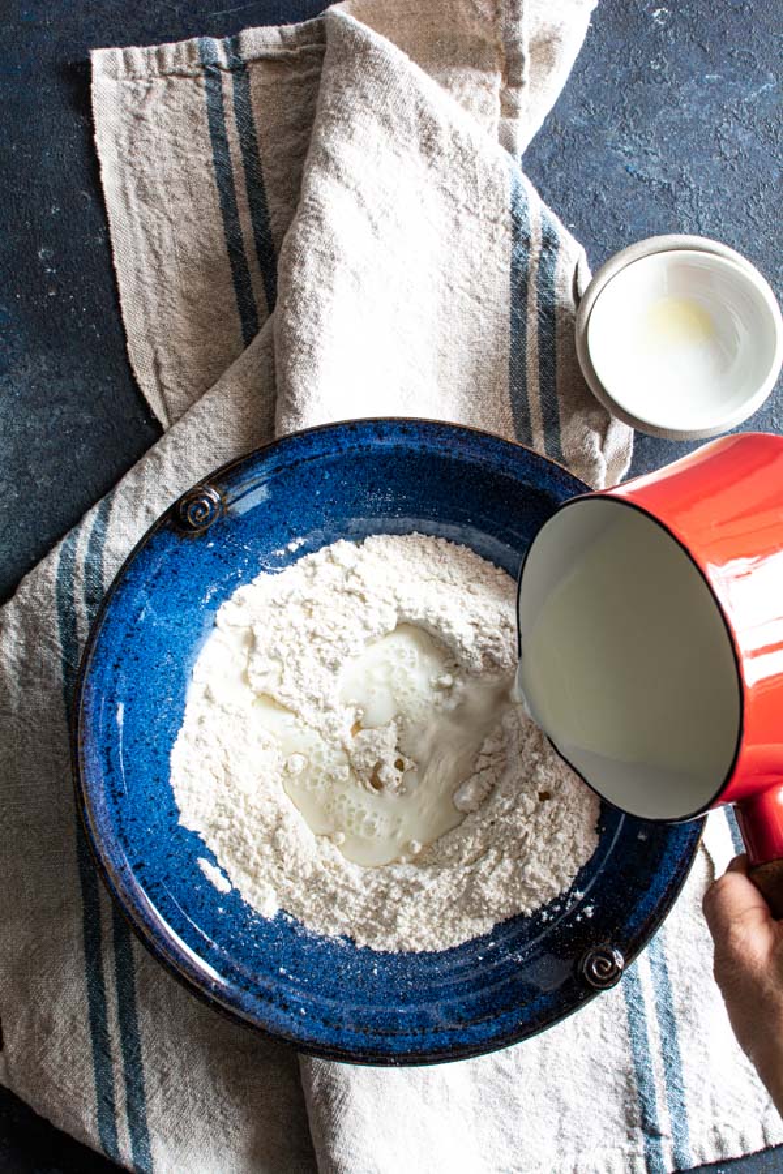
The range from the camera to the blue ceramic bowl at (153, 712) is 802 millimetres.
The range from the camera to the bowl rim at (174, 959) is 773 millimetres.
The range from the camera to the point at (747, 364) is 886 millimetres.
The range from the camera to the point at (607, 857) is 796 millimetres.
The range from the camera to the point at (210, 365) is 898 millimetres.
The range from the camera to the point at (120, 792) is 782 millimetres.
